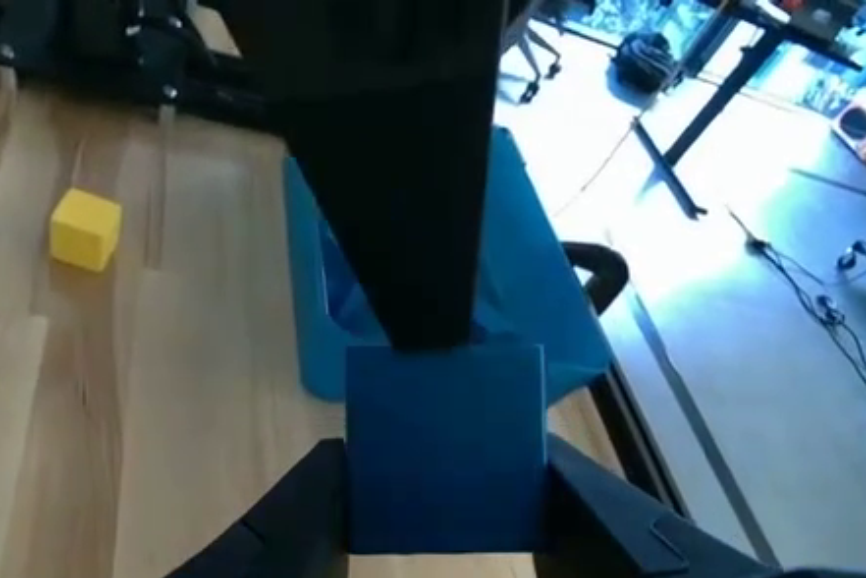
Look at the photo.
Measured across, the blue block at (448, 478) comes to 2.9 cm.
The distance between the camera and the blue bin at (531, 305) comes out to 46.2 cm.
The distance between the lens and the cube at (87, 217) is 35.5 cm.
